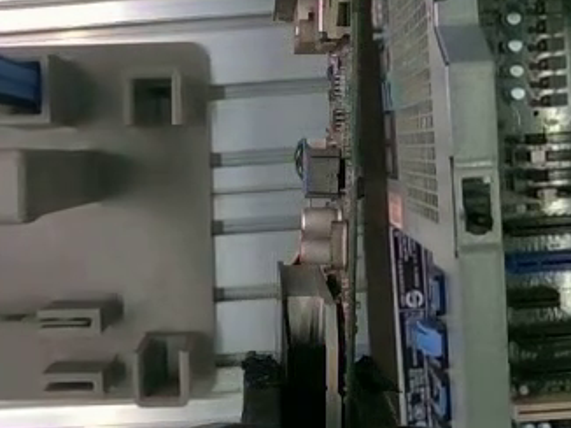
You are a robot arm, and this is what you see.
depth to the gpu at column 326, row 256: 6.0 in
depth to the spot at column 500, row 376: 9.6 in
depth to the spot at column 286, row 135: 16.0 in
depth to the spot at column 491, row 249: 9.5 in
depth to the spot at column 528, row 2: 14.9 in
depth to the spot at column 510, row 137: 15.2 in
